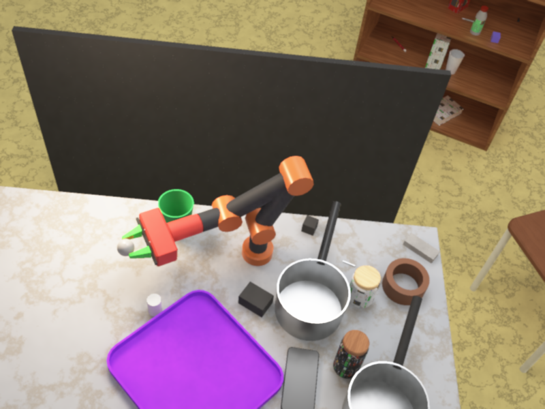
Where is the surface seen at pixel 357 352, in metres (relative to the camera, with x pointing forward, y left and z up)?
(1.327, -0.180, -0.310)

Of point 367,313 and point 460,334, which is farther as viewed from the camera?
point 460,334

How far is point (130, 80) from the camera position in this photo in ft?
6.027

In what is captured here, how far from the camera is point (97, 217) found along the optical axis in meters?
1.646

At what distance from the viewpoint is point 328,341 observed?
4.859ft

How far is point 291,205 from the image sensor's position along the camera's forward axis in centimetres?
225.5

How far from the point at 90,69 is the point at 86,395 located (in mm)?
927

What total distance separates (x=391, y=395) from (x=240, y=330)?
370 millimetres

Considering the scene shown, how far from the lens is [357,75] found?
1775 mm

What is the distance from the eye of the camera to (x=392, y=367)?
1367 mm

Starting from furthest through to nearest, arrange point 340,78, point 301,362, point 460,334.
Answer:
point 460,334 → point 340,78 → point 301,362

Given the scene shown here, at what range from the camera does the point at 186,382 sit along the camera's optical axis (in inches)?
54.73

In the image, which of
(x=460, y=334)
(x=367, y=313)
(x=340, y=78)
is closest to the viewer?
(x=367, y=313)

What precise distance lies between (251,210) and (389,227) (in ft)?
1.427

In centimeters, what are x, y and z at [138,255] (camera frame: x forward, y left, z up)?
(141.9, 30.1, -11.4)

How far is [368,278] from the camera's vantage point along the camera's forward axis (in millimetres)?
1481

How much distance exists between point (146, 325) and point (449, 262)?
167.3 centimetres

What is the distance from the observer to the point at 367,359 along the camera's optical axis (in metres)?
1.462

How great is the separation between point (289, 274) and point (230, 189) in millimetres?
743

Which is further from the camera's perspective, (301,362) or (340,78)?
(340,78)

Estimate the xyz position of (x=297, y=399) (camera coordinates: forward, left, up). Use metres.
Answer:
(1.381, -0.054, -0.426)

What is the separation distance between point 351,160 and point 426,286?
24.70 inches
